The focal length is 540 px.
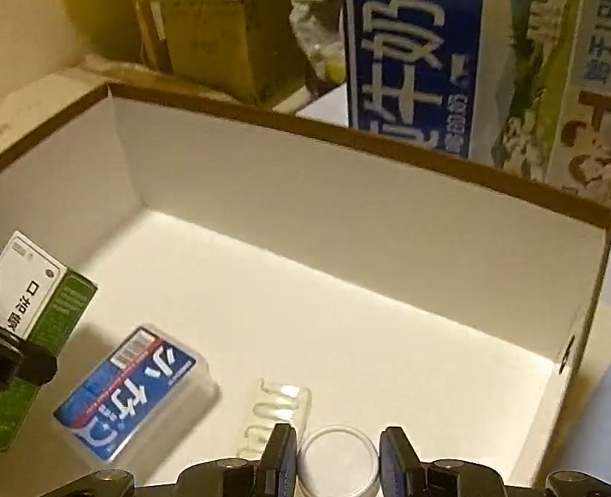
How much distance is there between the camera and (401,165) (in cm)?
28.0

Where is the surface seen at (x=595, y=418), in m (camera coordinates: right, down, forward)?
(0.165, 0.094, 0.273)

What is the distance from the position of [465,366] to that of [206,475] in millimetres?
245

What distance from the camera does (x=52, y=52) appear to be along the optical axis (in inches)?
58.79

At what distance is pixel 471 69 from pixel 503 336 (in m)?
0.174

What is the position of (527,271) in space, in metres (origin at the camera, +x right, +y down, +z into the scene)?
(0.117, 0.010, 0.275)

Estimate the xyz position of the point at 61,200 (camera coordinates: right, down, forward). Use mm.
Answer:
(-175, -38, 370)

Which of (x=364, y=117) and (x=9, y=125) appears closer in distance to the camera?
(x=364, y=117)

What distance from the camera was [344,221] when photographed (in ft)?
1.083

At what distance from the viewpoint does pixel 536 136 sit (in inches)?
13.84

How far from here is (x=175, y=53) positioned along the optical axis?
1.251m

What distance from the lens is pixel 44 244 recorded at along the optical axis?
0.367m

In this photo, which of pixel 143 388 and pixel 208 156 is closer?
pixel 143 388

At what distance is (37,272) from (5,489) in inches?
5.08

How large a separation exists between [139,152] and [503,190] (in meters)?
0.267

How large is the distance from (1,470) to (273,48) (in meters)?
1.075

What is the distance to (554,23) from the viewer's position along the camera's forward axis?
0.964ft

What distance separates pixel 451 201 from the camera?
0.275m

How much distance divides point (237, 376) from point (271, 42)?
1007 mm

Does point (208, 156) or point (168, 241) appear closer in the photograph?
point (208, 156)

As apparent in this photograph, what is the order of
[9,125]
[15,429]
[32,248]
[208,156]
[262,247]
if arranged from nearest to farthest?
[15,429], [32,248], [208,156], [262,247], [9,125]

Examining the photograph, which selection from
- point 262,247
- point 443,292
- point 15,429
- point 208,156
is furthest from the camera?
point 262,247

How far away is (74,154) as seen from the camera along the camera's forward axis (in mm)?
368
